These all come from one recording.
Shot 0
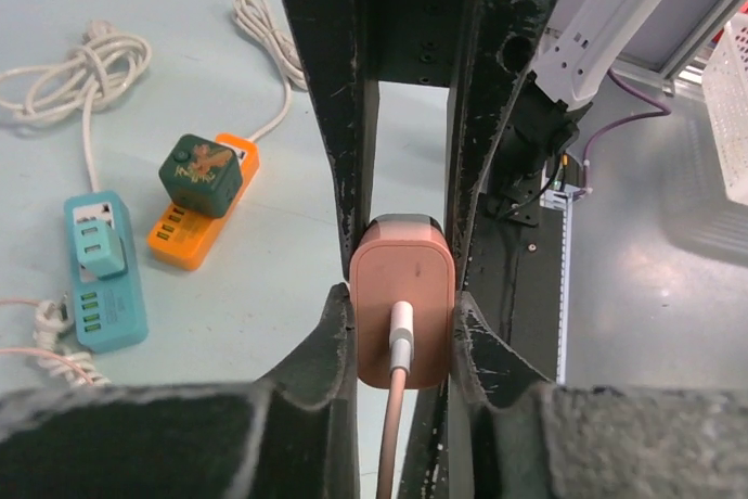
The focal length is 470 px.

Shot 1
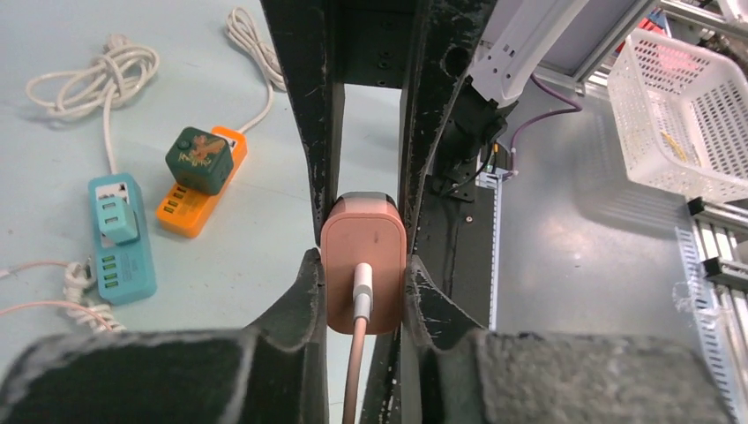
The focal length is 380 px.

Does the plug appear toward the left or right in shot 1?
left
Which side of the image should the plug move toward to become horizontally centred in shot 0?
right
